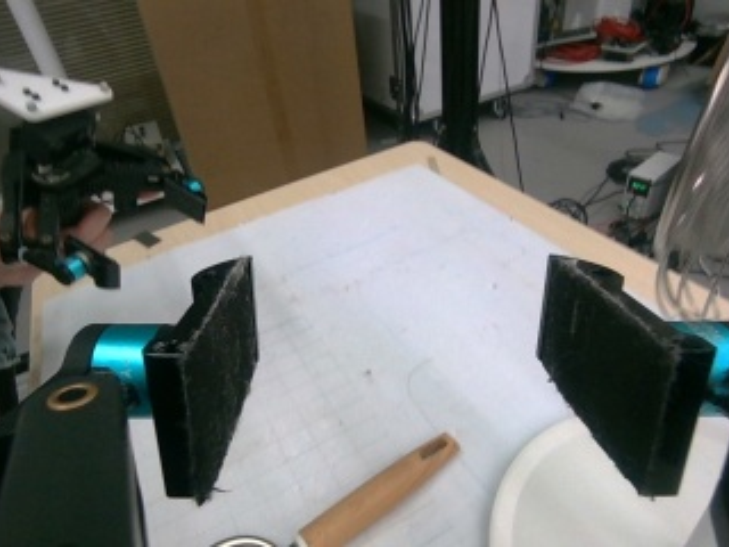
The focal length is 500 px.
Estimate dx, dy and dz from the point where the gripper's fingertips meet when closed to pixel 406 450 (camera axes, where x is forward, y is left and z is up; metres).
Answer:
(0.236, -0.024, -0.118)

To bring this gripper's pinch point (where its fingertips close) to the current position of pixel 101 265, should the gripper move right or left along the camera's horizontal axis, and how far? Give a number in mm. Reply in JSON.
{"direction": "left", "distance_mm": 170}

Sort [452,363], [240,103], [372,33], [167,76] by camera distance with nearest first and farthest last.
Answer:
[452,363] < [167,76] < [240,103] < [372,33]

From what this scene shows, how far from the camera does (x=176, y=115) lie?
177.3 cm

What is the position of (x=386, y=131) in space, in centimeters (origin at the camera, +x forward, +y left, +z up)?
(242.1, -10.4, 69.5)

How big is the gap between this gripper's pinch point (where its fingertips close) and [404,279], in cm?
39.1

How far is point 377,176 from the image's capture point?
0.721 m

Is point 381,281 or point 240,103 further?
point 240,103

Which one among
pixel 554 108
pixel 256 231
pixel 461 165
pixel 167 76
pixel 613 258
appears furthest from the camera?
pixel 554 108

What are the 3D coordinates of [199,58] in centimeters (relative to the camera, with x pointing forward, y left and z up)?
(169.4, 57.4, 74.8)

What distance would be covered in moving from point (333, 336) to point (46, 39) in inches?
79.26

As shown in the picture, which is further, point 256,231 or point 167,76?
point 167,76

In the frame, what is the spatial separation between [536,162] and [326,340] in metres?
1.839

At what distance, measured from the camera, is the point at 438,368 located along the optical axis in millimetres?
404

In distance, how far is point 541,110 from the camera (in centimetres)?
245.9

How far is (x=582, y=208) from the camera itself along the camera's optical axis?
1573 mm

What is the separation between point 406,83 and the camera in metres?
1.389

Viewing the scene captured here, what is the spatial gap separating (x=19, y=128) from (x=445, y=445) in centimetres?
35.4

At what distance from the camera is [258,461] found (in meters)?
0.354

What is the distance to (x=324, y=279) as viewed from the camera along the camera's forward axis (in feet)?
1.699

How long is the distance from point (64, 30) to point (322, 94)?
3.898 feet

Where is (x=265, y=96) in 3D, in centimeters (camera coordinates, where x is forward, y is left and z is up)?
(185.4, 37.5, 66.6)

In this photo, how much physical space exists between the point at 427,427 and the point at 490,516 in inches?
3.12

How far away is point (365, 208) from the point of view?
0.622 metres

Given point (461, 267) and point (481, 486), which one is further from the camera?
point (461, 267)

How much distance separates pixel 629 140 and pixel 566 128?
0.916ft

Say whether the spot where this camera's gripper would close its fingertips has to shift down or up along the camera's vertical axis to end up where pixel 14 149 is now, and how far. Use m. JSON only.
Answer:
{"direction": "up", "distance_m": 0.093}
